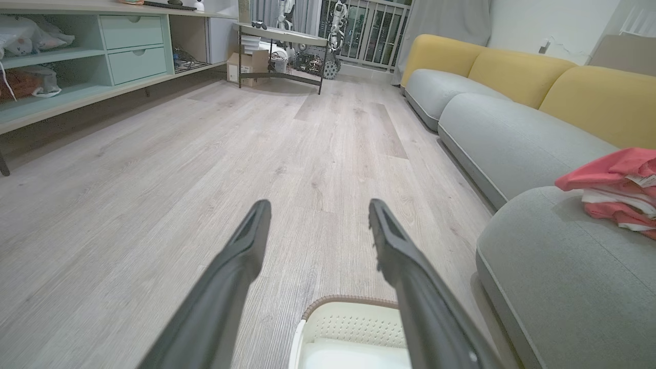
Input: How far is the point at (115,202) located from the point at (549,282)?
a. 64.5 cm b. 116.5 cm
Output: b.
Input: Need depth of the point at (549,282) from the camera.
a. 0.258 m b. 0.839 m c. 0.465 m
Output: c.
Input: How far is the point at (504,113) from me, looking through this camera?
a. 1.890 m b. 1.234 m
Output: b.
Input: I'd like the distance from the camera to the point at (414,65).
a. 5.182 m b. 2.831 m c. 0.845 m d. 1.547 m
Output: b.
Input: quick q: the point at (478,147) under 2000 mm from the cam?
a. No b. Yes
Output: b.
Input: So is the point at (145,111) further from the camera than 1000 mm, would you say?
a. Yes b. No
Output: a.
